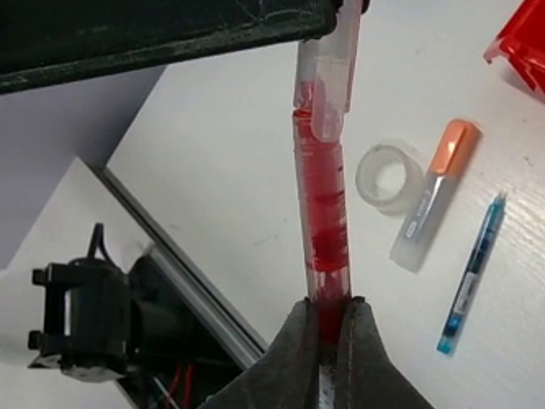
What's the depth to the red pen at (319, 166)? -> It's roughly 5.1 in from the lens.
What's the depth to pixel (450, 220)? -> It's roughly 18.3 in from the lens.
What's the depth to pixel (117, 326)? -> It's roughly 19.7 in from the lens.
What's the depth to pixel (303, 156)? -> It's roughly 5.1 in from the lens.
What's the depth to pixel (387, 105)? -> It's roughly 21.0 in from the lens.
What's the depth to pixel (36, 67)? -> It's roughly 5.0 in from the lens.
